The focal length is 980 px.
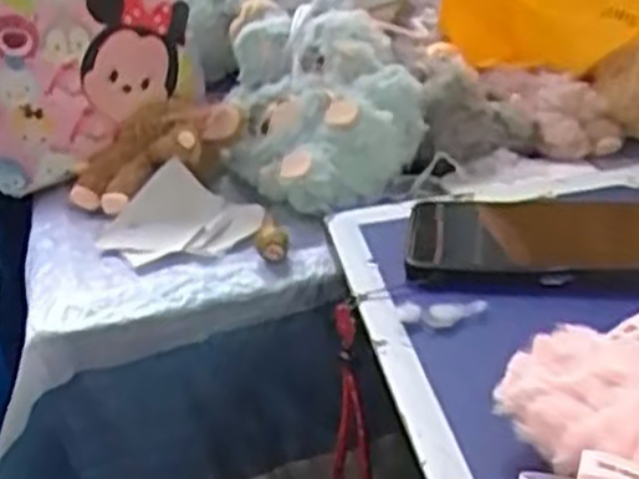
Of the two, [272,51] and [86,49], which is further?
[272,51]

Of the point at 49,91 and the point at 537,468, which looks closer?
the point at 537,468

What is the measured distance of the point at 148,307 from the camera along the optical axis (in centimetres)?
60.4

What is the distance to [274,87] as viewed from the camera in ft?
2.505

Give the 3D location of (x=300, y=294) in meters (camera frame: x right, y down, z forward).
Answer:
(-0.012, 0.034, 0.612)

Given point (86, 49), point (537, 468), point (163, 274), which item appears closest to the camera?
point (537, 468)

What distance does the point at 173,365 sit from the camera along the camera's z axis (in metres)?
0.621

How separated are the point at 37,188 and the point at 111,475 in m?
0.220

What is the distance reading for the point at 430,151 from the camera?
703 mm

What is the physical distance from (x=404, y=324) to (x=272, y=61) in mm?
339

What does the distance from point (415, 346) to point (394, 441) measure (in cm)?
21.4

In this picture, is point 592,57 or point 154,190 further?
point 592,57

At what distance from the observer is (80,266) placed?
25.35 inches

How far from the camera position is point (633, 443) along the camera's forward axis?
15.12 inches

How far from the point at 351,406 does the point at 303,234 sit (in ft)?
0.415

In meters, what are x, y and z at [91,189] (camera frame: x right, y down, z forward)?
(-0.163, -0.036, 0.697)

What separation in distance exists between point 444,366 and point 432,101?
26.3cm

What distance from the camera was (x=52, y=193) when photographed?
718mm

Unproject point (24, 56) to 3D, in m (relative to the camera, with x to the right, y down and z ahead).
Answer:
(-0.209, -0.130, 0.688)

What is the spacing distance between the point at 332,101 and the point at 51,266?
0.732 ft

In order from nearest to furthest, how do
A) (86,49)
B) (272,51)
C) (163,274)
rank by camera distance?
(163,274) → (86,49) → (272,51)

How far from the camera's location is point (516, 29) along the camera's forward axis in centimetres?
74.9

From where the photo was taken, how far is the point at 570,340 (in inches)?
16.87
